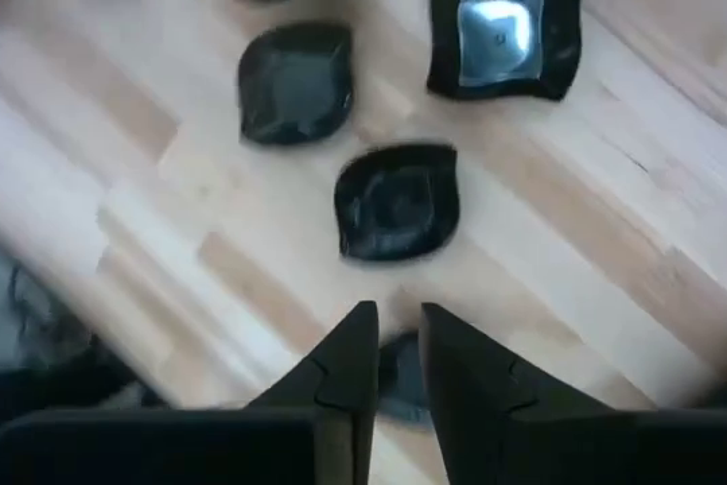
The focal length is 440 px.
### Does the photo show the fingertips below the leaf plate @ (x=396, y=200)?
Yep

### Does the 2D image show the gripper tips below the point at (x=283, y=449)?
Nope

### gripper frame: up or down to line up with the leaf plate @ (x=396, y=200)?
Down

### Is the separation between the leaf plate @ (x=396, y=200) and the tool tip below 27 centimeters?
Yep

